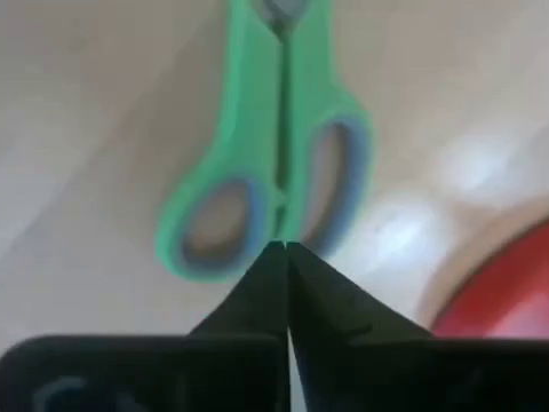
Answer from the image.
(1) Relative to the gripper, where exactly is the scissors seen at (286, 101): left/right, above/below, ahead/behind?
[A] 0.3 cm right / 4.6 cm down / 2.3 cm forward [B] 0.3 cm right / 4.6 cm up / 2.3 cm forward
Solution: B
